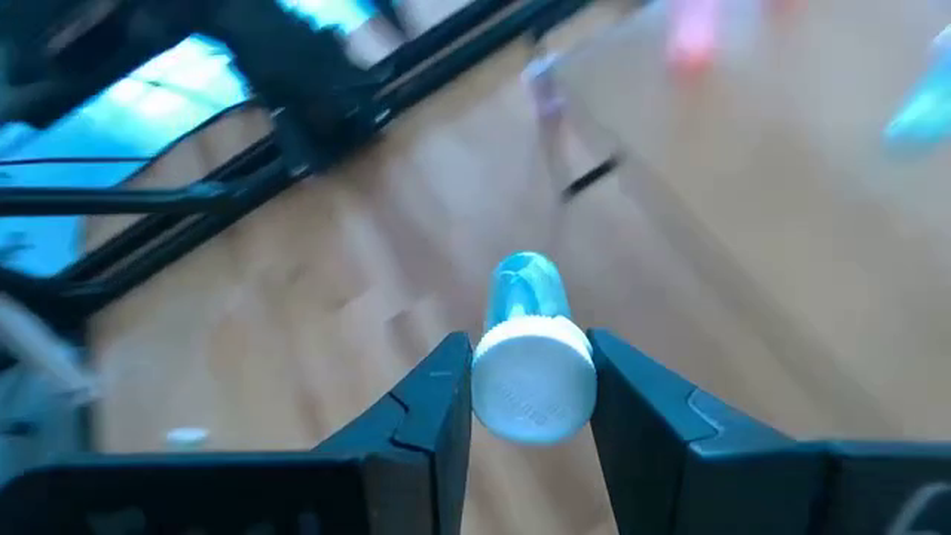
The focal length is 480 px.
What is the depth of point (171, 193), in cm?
49.5
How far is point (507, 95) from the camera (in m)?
0.520
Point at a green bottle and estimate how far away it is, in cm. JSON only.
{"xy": [523, 345], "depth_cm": 9.4}
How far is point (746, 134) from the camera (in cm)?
26.5
